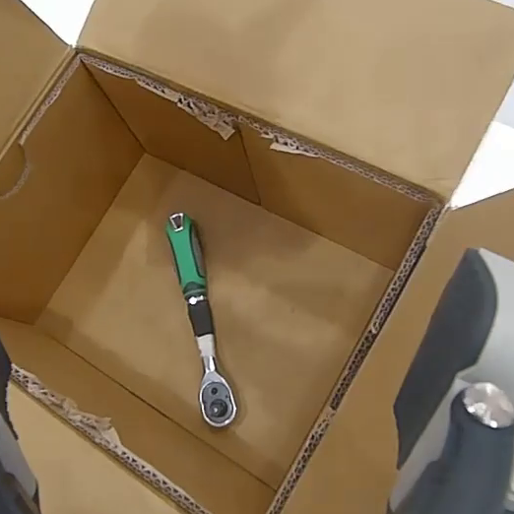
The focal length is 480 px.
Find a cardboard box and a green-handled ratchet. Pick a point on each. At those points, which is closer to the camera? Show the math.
Cardboard box: at (303, 96), depth ~ 31.3 cm
Green-handled ratchet: at (216, 400), depth ~ 40.6 cm
Comparison: 31.3 < 40.6
Answer: cardboard box
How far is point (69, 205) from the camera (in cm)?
44.7
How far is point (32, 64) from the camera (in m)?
0.362
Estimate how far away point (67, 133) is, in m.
0.405
